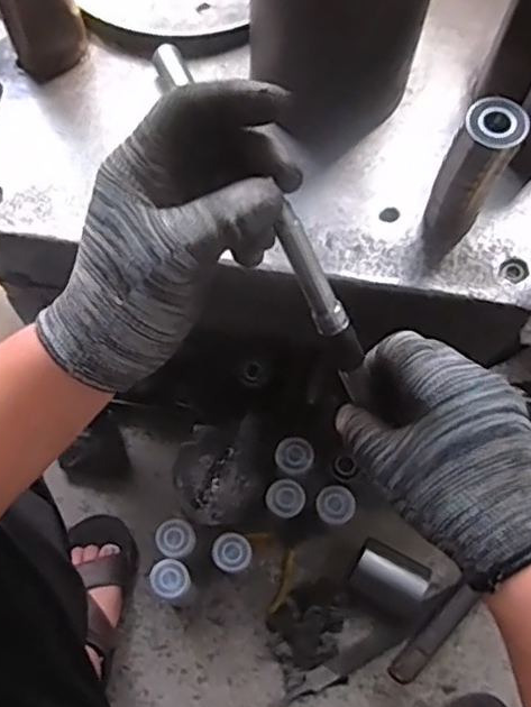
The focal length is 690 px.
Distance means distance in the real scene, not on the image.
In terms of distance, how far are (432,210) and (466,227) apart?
0.100 ft

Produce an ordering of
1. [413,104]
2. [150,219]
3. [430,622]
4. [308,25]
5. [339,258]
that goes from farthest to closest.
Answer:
[430,622], [413,104], [339,258], [308,25], [150,219]

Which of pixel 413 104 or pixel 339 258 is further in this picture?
pixel 413 104

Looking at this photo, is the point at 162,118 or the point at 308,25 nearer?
the point at 162,118

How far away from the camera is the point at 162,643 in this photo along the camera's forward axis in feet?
2.729

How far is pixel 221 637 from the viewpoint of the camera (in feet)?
2.734

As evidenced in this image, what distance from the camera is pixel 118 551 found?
2.760 ft

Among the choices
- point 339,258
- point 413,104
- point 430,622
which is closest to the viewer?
point 339,258

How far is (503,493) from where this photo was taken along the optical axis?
0.346 metres

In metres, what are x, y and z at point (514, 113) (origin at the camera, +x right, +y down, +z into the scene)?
(0.156, -0.150, 0.460)

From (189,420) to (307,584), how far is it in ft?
0.846

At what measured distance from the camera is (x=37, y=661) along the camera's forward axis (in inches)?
17.03

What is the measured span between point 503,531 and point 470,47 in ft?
1.485

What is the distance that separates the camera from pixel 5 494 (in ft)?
1.197

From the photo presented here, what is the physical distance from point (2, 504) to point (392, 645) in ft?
1.979

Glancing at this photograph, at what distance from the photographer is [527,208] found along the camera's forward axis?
0.564 metres

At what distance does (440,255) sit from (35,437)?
342 mm

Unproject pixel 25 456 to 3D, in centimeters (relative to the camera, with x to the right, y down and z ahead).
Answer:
(-12.9, 5.5, 35.6)

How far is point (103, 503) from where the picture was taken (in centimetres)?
90.1

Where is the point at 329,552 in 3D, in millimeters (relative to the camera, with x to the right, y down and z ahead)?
(82, 259, 877)

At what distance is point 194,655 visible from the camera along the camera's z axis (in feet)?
2.708

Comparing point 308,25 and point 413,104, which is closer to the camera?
point 308,25

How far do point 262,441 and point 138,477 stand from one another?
0.615 ft
